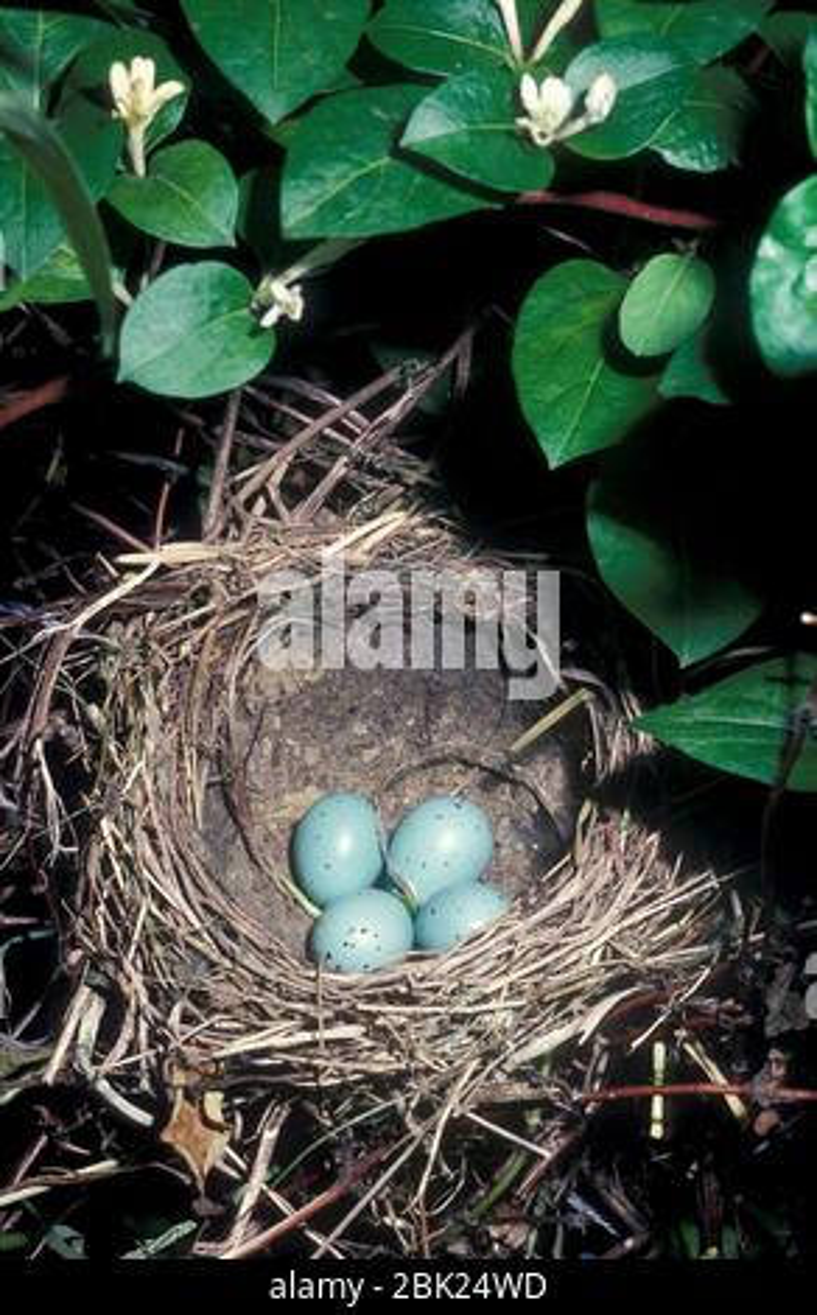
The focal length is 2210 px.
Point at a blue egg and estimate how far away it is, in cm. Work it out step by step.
Pixel: (337, 849)
Endpoints: (317, 902), (356, 795)
Size in pixels = sqrt((356 - 317)^2 + (902 - 795)^2) = 114 px
Physical size ≈ 2.7 cm
Depth = focal length * physical size / size in pixels = 2210 * 2.7 / 114 = 52.3 cm
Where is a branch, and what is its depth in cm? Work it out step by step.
Pixel: (625, 208)
Endpoints: (521, 194), (720, 222)
Size in pixels = sqrt((720 - 521)^2 + (222 - 194)^2) = 201 px
Physical size ≈ 4.0 cm
Depth = focal length * physical size / size in pixels = 2210 * 4.0 / 201 = 44.0 cm
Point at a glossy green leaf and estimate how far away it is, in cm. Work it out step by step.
Pixel: (667, 552)
Endpoints: (616, 451), (717, 650)
Size in pixels = sqrt((717 - 616)^2 + (650 - 451)^2) = 223 px
Physical size ≈ 4.6 cm
Depth = focal length * physical size / size in pixels = 2210 * 4.6 / 223 = 45.6 cm
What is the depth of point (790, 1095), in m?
0.445
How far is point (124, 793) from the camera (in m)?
0.482
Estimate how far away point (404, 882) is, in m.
0.537
